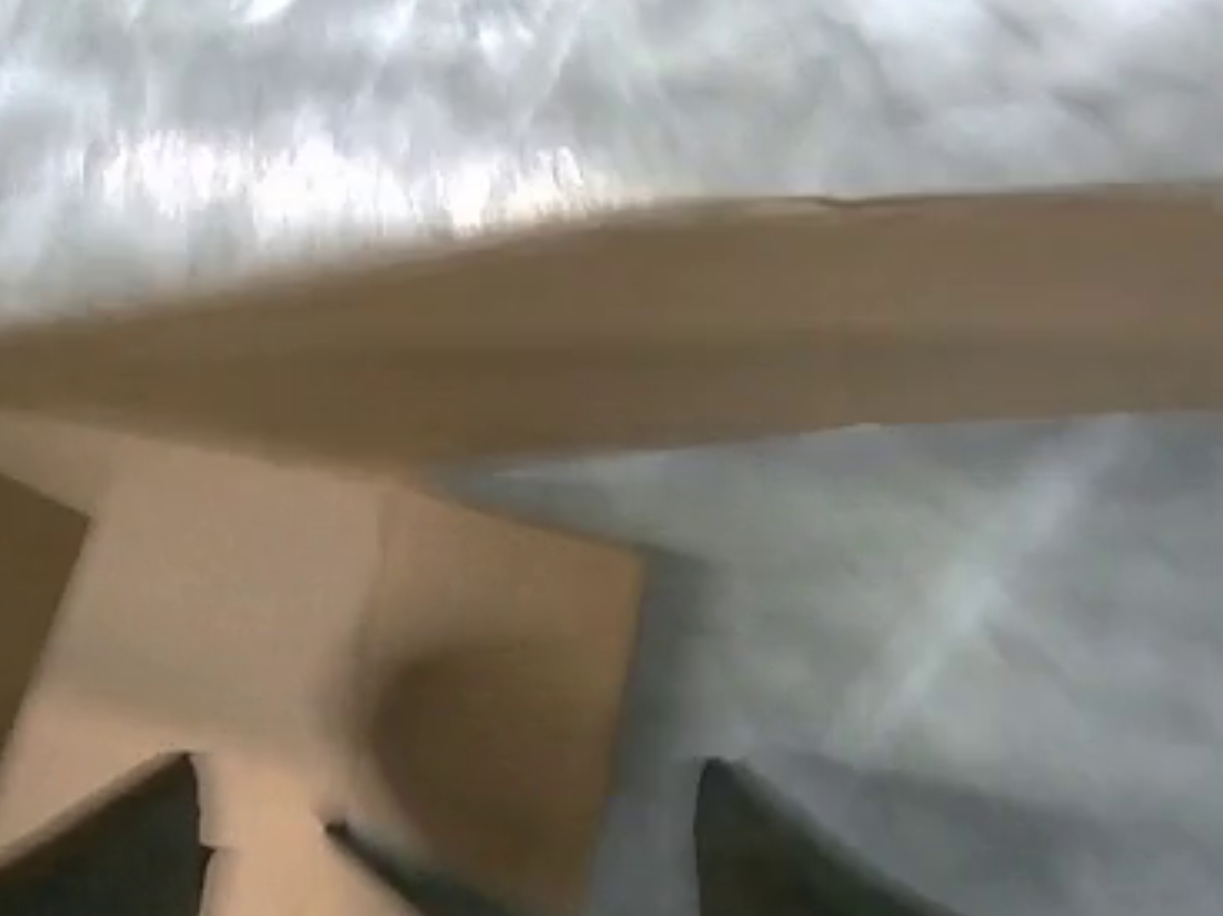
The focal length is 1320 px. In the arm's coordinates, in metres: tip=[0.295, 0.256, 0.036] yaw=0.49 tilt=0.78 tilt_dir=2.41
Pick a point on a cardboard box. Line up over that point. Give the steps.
Cardboard box: pixel (338, 637)
Going straight down, the gripper lands at: (495, 754)
Error right in the image ≈ -0.022 m
Error up in the image ≈ 0.014 m
Image right, in the arm's axes = (cos(yaw), sin(yaw)) = (cos(0.49), sin(0.49)) = (0.882, 0.471)
Image up, in the arm's axes = (-sin(yaw), cos(yaw)) = (-0.471, 0.882)
Move = error right × image right + error up × image up = -0.022 × (0.882, 0.471) + 0.014 × (-0.471, 0.882) = (-0.026, 0.002) m
Target = tip + move = (0.295, 0.256) + (-0.026, 0.002) = (0.269, 0.258) m
Distance to move = √((-0.026)² + 0.002²) = 0.026 m
Lined up already (within 0.02 m)? 0.026 ≥ 0.02, so no
